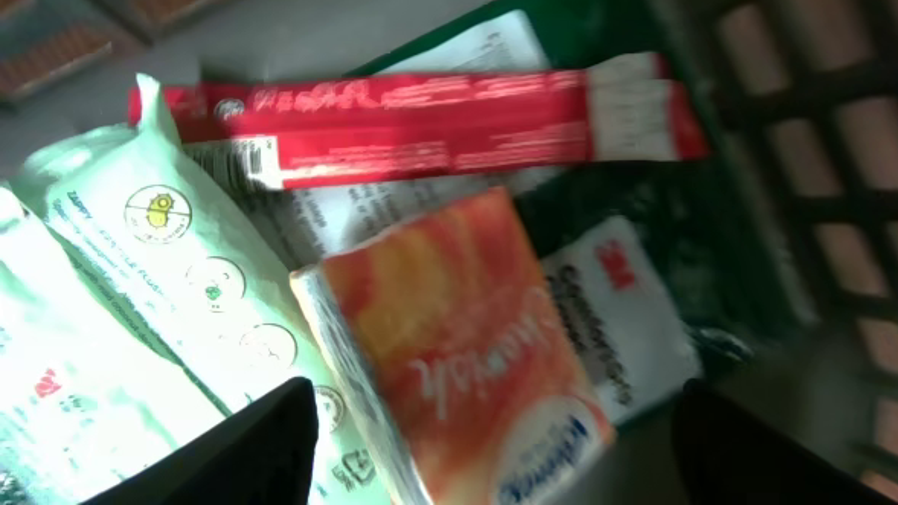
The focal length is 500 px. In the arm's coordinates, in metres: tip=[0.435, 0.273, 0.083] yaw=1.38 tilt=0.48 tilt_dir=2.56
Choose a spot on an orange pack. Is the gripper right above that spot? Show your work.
Orange pack: pixel (456, 336)
Spot straight below the gripper: (478, 390)
Gap right in the image ≈ -0.005 m
Gap up in the image ≈ 0.012 m
Image right, in the arm's axes = (cos(yaw), sin(yaw)) = (cos(1.38), sin(1.38)) = (0.190, 0.982)
Image up, in the arm's axes = (-sin(yaw), cos(yaw)) = (-0.982, 0.190)
Move = gap right * image right + gap up * image up = -0.005 * (0.190, 0.982) + 0.012 * (-0.982, 0.190) = (-0.013, -0.003) m
Goal = tip + move = (0.435, 0.273) + (-0.013, -0.003) = (0.422, 0.270) m
Distance to move = sqrt((-0.013)^2 + (-0.003)^2) = 0.013 m
Lined up (within 0.02 m)? 0.013 < 0.02, so yes
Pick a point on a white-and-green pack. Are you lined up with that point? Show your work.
White-and-green pack: pixel (137, 292)
Spot straight below the gripper: (478, 390)
Gap right in the image ≈ -0.074 m
Gap up in the image ≈ 0.019 m
Image right, in the arm's axes = (cos(yaw), sin(yaw)) = (cos(1.38), sin(1.38)) = (0.190, 0.982)
Image up, in the arm's axes = (-sin(yaw), cos(yaw)) = (-0.982, 0.190)
Move = gap right * image right + gap up * image up = -0.074 * (0.190, 0.982) + 0.019 * (-0.982, 0.190) = (-0.033, -0.069) m
Goal = tip + move = (0.435, 0.273) + (-0.033, -0.069) = (0.402, 0.204) m
Distance to move = sqrt((-0.033)^2 + (-0.069)^2) = 0.076 m
Lined up (within 0.02 m)? 0.076 >= 0.02, so no
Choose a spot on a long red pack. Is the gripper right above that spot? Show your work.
Long red pack: pixel (427, 116)
Spot straight below the gripper: (478, 390)
Gap right in the image ≈ -0.010 m
Gap up in the image ≈ 0.063 m
Image right, in the arm's axes = (cos(yaw), sin(yaw)) = (cos(1.38), sin(1.38)) = (0.190, 0.982)
Image up, in the arm's axes = (-sin(yaw), cos(yaw)) = (-0.982, 0.190)
Move = gap right * image right + gap up * image up = -0.010 * (0.190, 0.982) + 0.063 * (-0.982, 0.190) = (-0.064, 0.002) m
Goal = tip + move = (0.435, 0.273) + (-0.064, 0.002) = (0.371, 0.275) m
Distance to move = sqrt((-0.064)^2 + 0.002^2) = 0.064 m
Lined up (within 0.02 m)? 0.064 >= 0.02, so no
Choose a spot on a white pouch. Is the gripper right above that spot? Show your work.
White pouch: pixel (229, 284)
Spot straight below the gripper: (478, 390)
Gap right in the image ≈ -0.055 m
Gap up in the image ≈ 0.021 m
Image right, in the arm's axes = (cos(yaw), sin(yaw)) = (cos(1.38), sin(1.38)) = (0.190, 0.982)
Image up, in the arm's axes = (-sin(yaw), cos(yaw)) = (-0.982, 0.190)
Move = gap right * image right + gap up * image up = -0.055 * (0.190, 0.982) + 0.021 * (-0.982, 0.190) = (-0.031, -0.050) m
Goal = tip + move = (0.435, 0.273) + (-0.031, -0.050) = (0.404, 0.223) m
Distance to move = sqrt((-0.031)^2 + (-0.050)^2) = 0.059 m
Lined up (within 0.02 m)? 0.059 >= 0.02, so no
